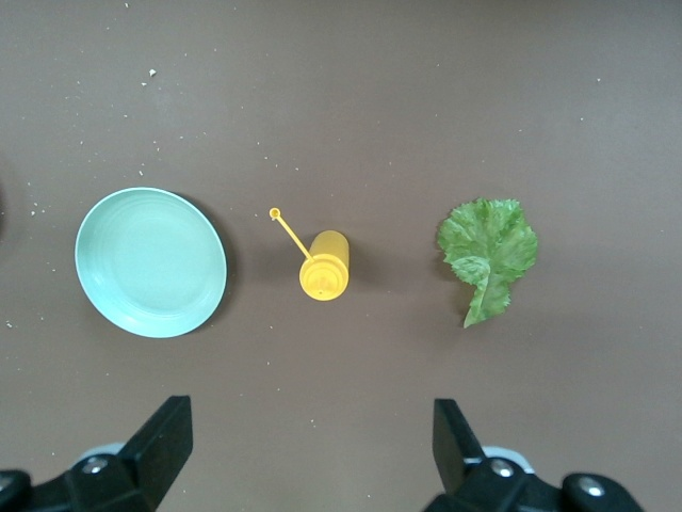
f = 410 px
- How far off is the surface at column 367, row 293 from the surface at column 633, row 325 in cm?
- Looks like 35.8 centimeters.
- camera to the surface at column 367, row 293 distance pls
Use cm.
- 54.9 centimeters.
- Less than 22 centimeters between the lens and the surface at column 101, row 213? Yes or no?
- No.
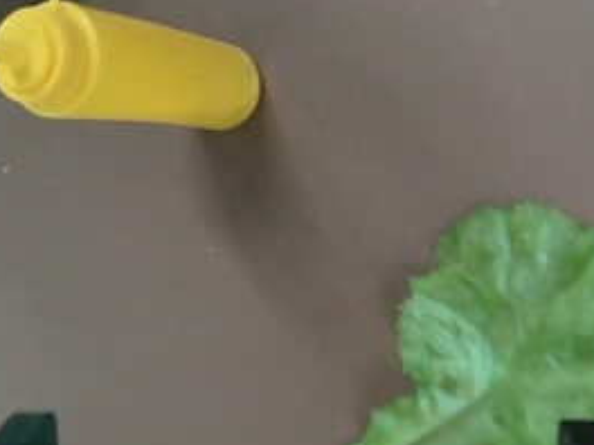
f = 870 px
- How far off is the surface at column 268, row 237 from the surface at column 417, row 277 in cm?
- Looks like 8.6 centimeters.
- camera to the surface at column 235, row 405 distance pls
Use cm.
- 47.8 centimeters.
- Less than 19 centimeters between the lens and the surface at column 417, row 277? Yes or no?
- No.
